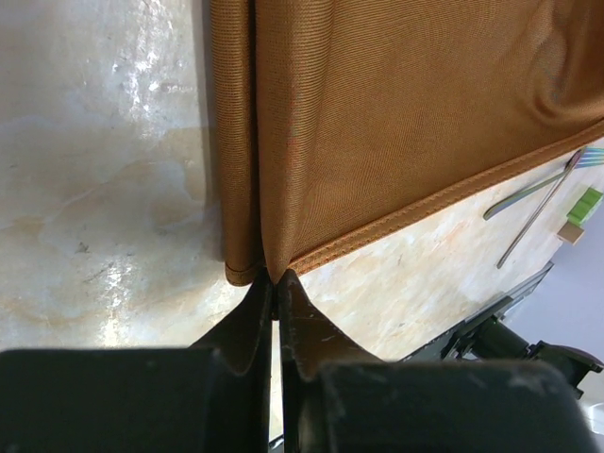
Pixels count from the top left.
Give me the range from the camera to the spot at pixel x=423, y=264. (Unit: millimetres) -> About 302 millimetres
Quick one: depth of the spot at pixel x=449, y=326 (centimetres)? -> About 51.2 centimetres
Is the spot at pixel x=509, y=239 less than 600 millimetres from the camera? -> Yes
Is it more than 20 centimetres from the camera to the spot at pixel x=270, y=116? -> No
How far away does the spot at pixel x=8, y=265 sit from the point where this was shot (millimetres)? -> About 93 millimetres
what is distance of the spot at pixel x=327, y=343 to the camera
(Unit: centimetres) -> About 8.1 centimetres
